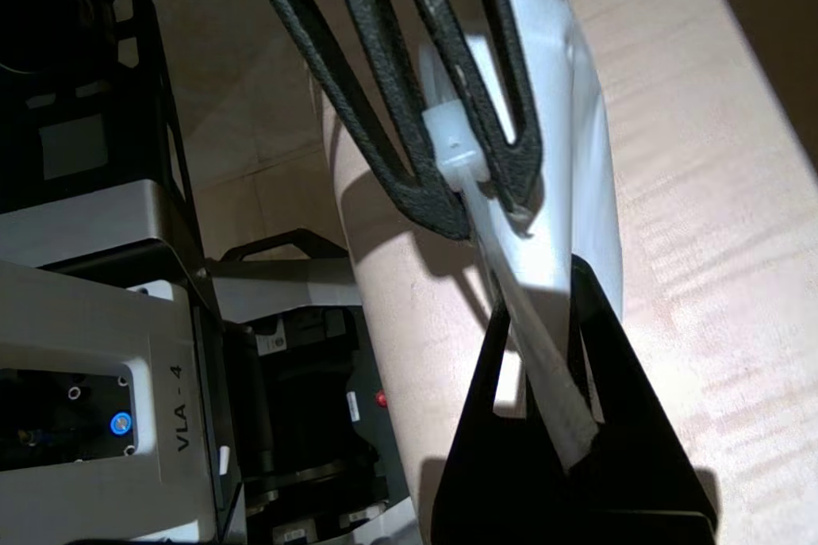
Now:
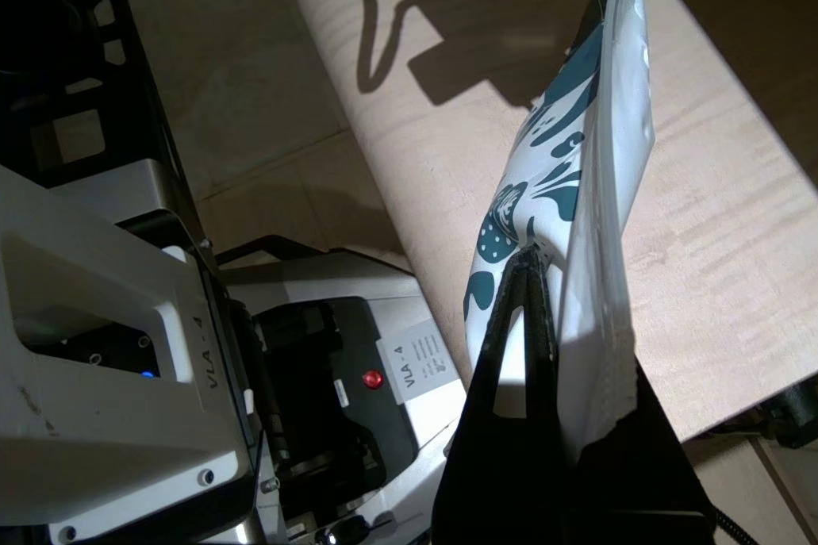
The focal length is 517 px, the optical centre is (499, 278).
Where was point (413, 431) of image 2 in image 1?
hidden
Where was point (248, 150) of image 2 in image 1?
[296, 127]
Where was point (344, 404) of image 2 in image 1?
[355, 419]
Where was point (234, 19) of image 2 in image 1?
out of view
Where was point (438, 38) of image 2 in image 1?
hidden
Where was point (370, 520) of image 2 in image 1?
[367, 543]
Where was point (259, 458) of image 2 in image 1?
[229, 516]
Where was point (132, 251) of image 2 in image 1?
[94, 305]
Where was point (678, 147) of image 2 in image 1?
[735, 293]
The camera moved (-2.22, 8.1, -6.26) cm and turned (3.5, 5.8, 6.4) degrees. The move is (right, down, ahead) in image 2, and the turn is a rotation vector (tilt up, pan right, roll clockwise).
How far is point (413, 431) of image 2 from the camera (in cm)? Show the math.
Same point in image 1: hidden, so can't triangulate
Depth by eye ≈ 73.8 cm
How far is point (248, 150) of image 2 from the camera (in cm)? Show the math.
Same point in image 1: (296, 127)
Lens distortion: small
With the camera's turn undone = (296, 127) rotated by (-3.5, -5.8, -6.4) degrees = (222, 181)
Disparity in y = 181 − 150 = 31 px
Pixels from centre = 181 − 278 = -97 px
Depth = (focal length × move down − pixels from centre × move ahead) / disparity = (517 × 8.1 − (-97) × (-6.26)) / 31 = (4187.7 − 607.22) / 31 = 3580.48 / 31 = 115.5 cm
